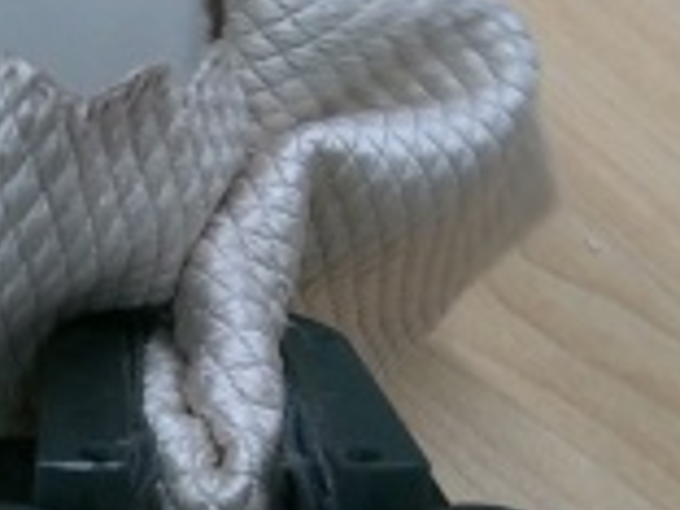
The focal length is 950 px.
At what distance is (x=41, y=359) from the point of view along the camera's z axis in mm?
88

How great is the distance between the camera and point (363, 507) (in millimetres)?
75

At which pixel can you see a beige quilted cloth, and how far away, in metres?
(228, 215), 0.098 metres

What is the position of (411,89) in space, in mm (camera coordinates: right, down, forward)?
(7, -18, 113)

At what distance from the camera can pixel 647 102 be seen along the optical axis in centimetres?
21.3

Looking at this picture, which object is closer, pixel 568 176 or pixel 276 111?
pixel 276 111

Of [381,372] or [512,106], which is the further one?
[381,372]

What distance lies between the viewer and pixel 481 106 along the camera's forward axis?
0.11m

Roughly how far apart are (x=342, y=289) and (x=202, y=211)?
3.4 cm

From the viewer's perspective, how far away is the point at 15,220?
0.07 m

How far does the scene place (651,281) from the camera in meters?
0.19

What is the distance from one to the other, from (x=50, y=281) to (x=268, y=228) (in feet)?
0.08

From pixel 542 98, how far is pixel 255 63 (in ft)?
0.39

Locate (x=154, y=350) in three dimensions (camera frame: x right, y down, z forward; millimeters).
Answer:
(-18, 9, 92)

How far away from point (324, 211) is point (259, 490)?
0.123 feet

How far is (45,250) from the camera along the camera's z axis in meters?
0.08

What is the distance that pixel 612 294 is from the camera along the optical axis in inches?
7.28

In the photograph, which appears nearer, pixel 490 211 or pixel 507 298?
pixel 490 211
